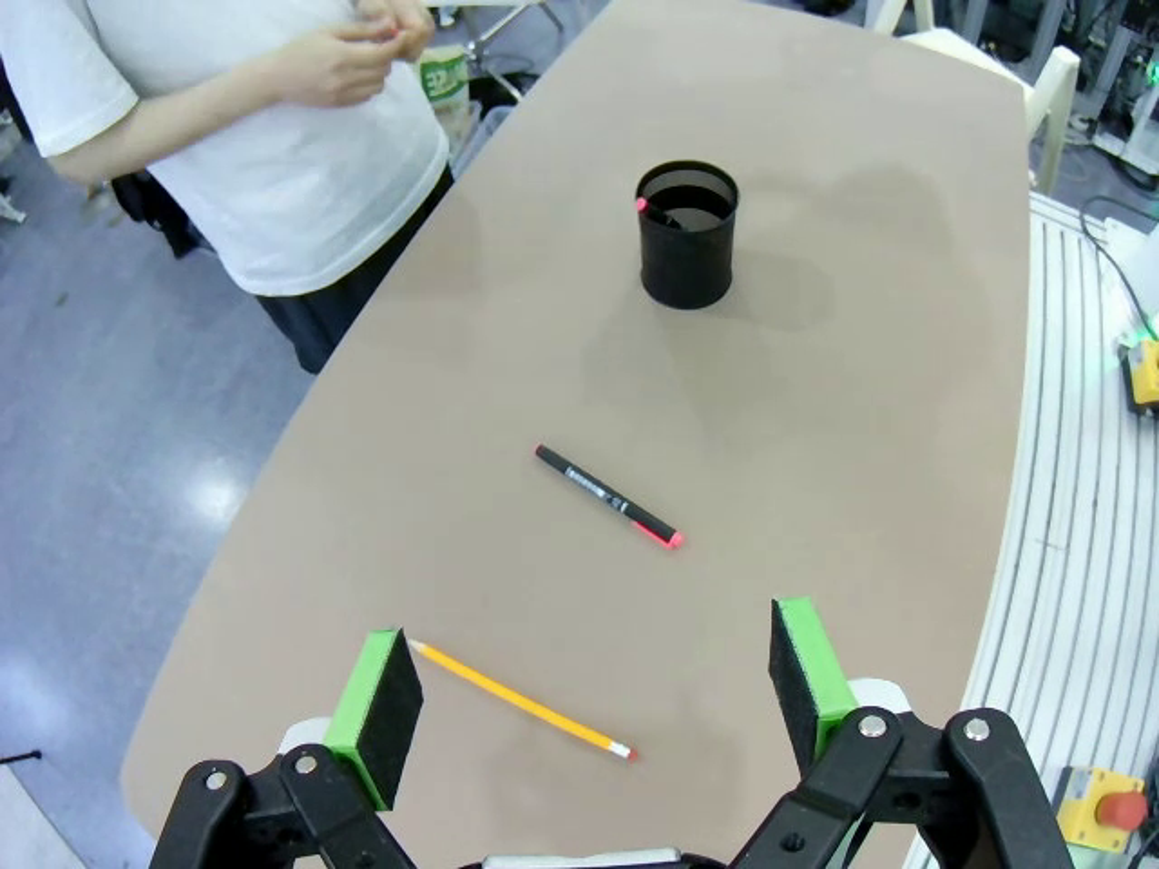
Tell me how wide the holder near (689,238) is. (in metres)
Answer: 0.074 metres
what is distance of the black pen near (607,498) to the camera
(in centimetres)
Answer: 49.0 centimetres
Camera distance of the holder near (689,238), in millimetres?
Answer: 482 millimetres
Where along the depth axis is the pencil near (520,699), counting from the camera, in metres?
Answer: 0.436 metres
